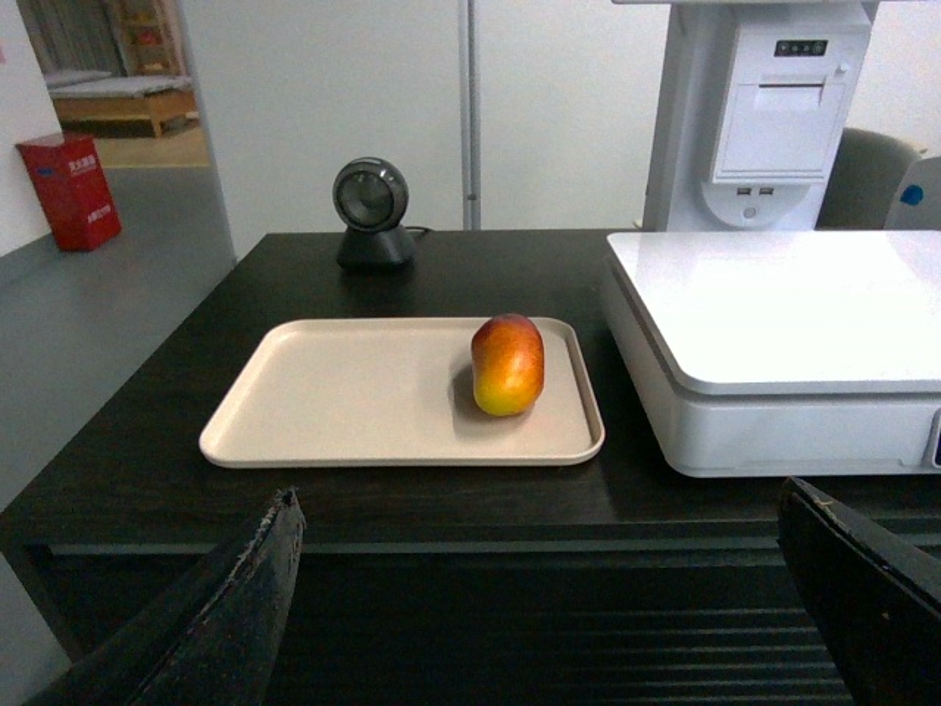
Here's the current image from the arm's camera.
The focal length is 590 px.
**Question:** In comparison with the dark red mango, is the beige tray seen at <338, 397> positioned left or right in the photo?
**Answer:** Left

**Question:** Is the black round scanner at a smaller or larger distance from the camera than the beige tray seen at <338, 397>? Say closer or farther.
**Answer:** Farther

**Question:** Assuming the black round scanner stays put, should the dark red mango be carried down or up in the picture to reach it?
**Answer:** Up

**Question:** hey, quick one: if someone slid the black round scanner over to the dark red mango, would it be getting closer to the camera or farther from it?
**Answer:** Closer

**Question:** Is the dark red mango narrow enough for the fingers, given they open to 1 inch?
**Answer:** No

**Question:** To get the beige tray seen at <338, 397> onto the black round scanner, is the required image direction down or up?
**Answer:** Up

